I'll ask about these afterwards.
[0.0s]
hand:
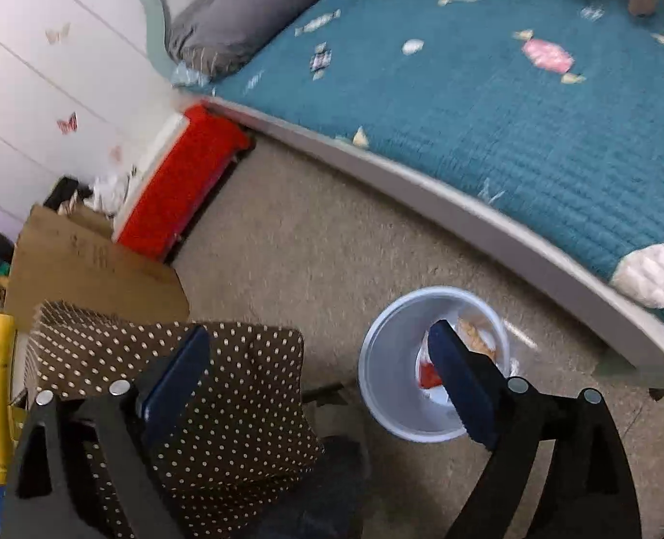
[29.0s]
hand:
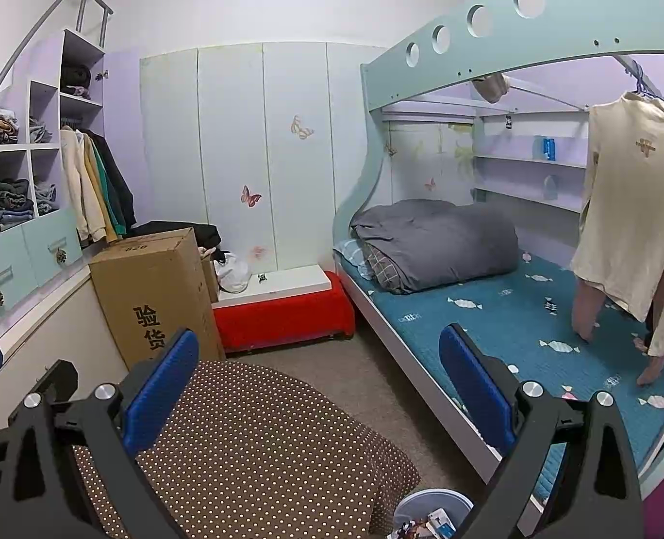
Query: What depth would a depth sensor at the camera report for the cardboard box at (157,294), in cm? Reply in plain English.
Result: The cardboard box at (157,294) appears at a camera distance of 106.1 cm.
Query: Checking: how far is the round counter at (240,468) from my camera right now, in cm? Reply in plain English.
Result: Relative to the camera, the round counter at (240,468) sits at a depth of 35.6 cm.
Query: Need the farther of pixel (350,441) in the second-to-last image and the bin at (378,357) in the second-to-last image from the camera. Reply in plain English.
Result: Of the two, pixel (350,441) in the second-to-last image and the bin at (378,357) in the second-to-last image, the farther is pixel (350,441) in the second-to-last image.
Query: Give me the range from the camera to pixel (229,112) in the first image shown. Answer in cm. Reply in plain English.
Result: The picture puts pixel (229,112) in the first image shown at a depth of 97.3 cm.
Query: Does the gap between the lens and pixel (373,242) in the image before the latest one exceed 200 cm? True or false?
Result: False.
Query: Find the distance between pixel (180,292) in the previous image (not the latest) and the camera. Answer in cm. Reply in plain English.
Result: The estimated depth of pixel (180,292) in the previous image (not the latest) from the camera is 129.3 cm.
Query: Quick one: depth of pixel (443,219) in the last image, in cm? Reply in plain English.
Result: Along the camera's viewing axis, pixel (443,219) in the last image is 153.5 cm out.
